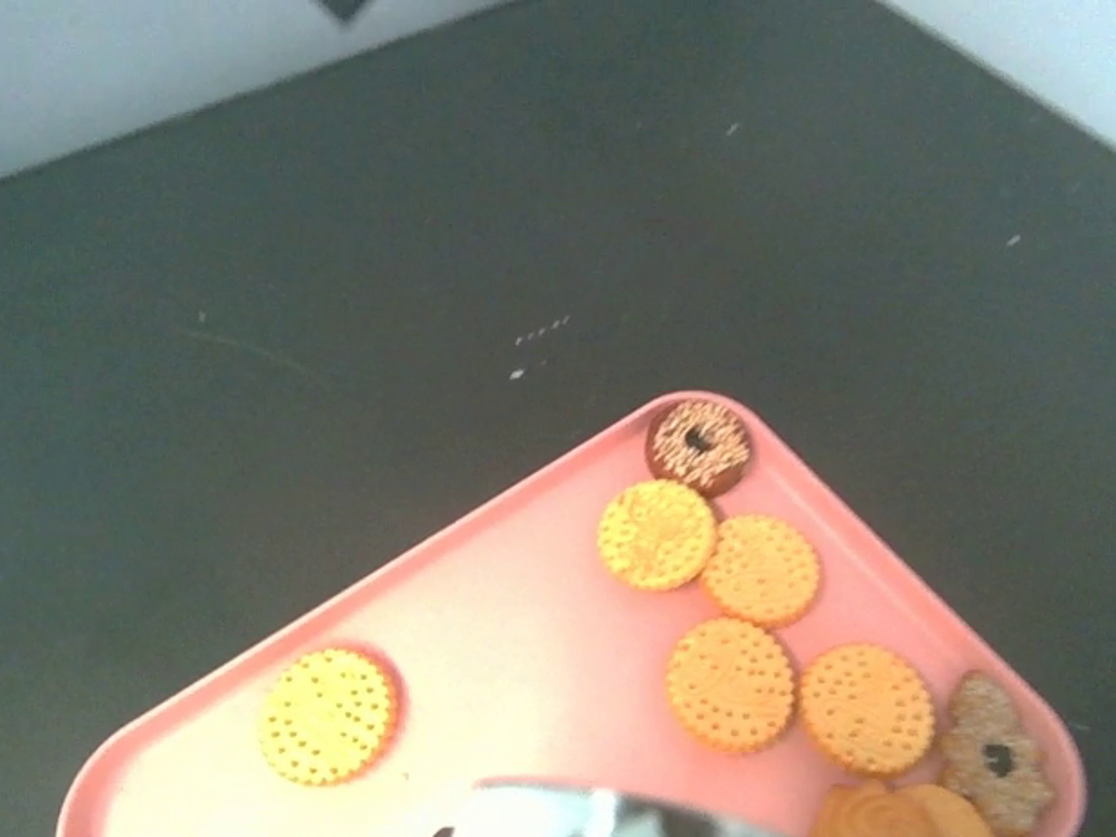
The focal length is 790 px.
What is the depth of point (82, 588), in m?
0.32
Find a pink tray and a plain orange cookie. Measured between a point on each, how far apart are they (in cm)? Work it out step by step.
Pink tray: pixel (525, 646), depth ~ 30.2 cm
Plain orange cookie: pixel (330, 705), depth ~ 27.9 cm
Offset across the image ~ 7.0 cm
Depth offset = 30.2 - 27.9 = 2.3 cm
Distance = sqrt(offset across the image**2 + depth offset**2) = sqrt(7.0**2 + 2.3**2) = 7.4 cm
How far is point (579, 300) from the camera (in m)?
0.40
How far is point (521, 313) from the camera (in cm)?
39.6
